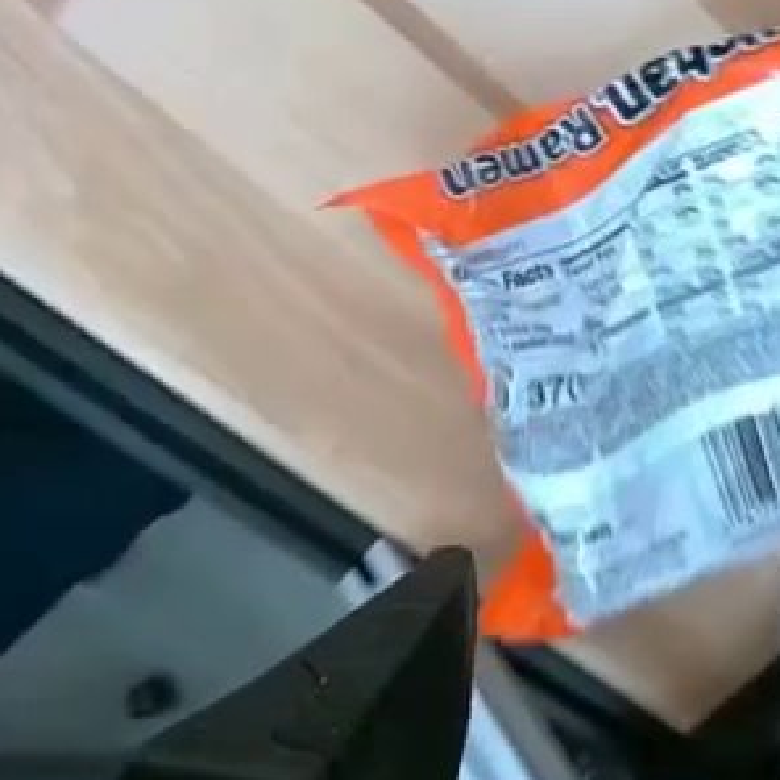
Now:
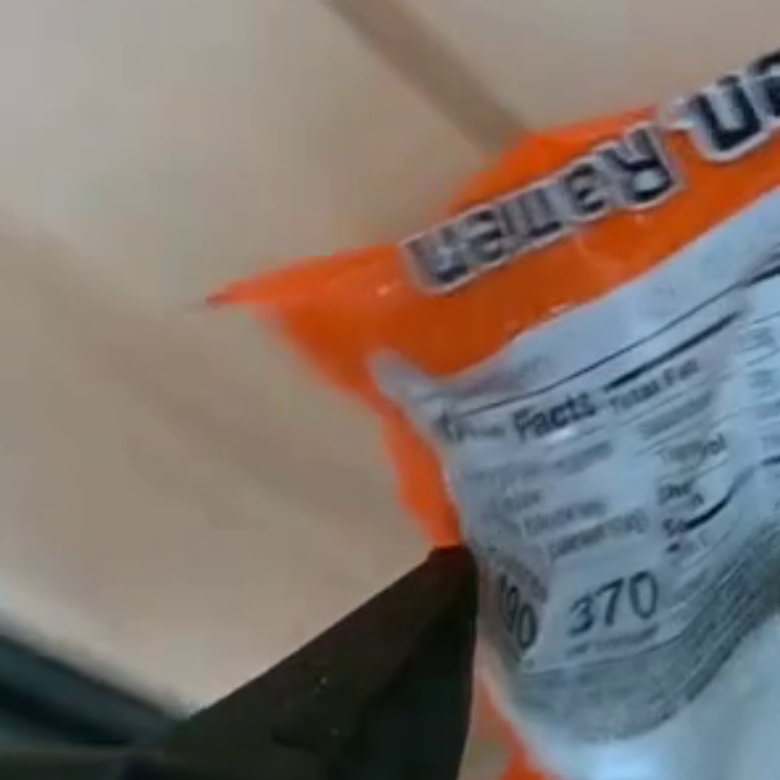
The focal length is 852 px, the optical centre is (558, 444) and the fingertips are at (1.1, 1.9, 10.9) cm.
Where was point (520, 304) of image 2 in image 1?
[510, 210]
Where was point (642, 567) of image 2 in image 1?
[574, 368]
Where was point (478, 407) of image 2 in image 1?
[482, 268]
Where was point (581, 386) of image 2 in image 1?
[545, 259]
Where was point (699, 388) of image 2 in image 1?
[615, 262]
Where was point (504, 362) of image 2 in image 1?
[497, 242]
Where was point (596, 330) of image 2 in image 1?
[557, 228]
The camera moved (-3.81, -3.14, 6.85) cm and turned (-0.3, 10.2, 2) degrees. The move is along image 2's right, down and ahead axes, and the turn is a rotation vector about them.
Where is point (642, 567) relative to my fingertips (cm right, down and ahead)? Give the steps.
In image 1: (574, 368)
Lens distortion: small
Corrected for the turn = (574, 368) rotated by (0.3, -10.2, -2) degrees = (418, 365)
Parallax in x = 418 − 642 = -224 px
Pixels from centre = 418 − 558 = -140 px
Depth = (focal length × move right − pixels from centre × move ahead) / parallax = (852 × (-3.81) − (-140) × 6.85) / (-224) = (-3246.12 − (-959)) / (-224) = -2287.12 / (-224) = 10.2 cm
Right of the camera = (x − centre x) × depth / focal length = (642 − 558) × 10.2 / 852 = 1.0 cm
Down from the camera = (y − centre y) × depth / focal length = (567 − 444) × 10.2 / 852 = 1.5 cm
Offset = (right, down, depth) − fingertips = (1.0, 1.5, 10.2) − (1.1, 1.9, 10.9) = (-0.1, -0.4, -0.7) cm
Between the fingers? yes
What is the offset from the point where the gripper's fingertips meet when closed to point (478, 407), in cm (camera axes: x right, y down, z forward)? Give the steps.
In image 1: (482, 268)
Lens distortion: small
Corrected for the turn = (482, 268) rotated by (0.3, -10.2, -2) degrees = (318, 263)
Parallax in x = 318 − 478 = -160 px
Pixels from centre = 318 − 558 = -240 px
Depth = (focal length × move right − pixels from centre × move ahead) / parallax = (852 × (-3.81) − (-240) × 6.85) / (-160) = (-3246.12 − (-1644)) / (-160) = -1602.12 / (-160) = 10.0 cm
Right of the camera = (x − centre x) × depth / focal length = (478 − 558) × 10.0 / 852 = -0.9 cm
Down from the camera = (y − centre y) × depth / focal length = (407 − 444) × 10.0 / 852 = -0.4 cm
Offset = (right, down, depth) − fingertips = (-0.9, -0.4, 10.0) − (1.1, 1.9, 10.9) = (-2.0, -2.3, -0.9) cm
Between the fingers? no
